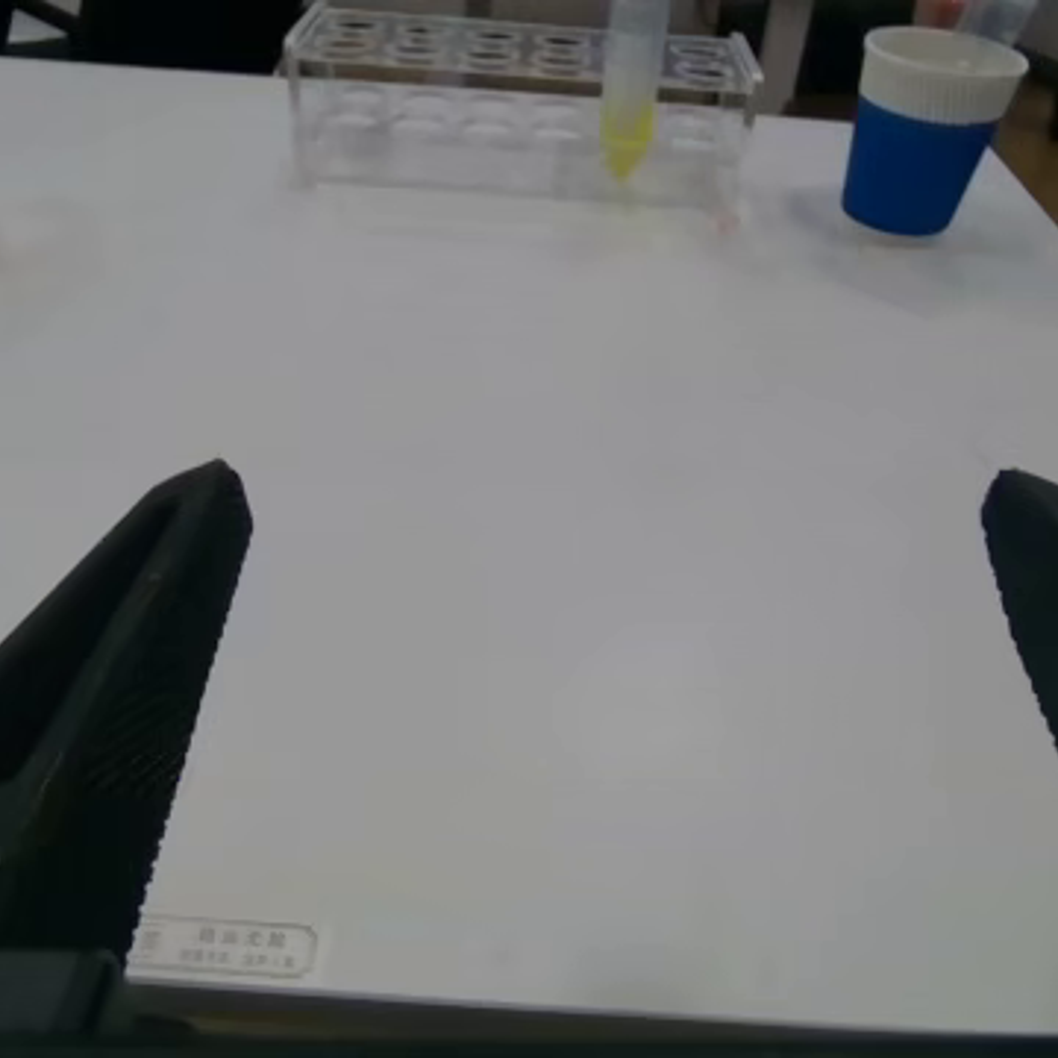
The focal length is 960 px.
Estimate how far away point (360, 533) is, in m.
0.32
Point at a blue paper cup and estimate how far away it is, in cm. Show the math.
Pixel: (941, 74)
Edges: (856, 123), (987, 141)
Size in the image = √((987 − 856)² + (141 − 123)²) = 132 px
Real size ≈ 6.3 cm
Depth = focal length × real size / size in the image = 960 × 6.3 / 132 = 45.8 cm
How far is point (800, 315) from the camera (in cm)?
44.3
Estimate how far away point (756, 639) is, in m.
0.30
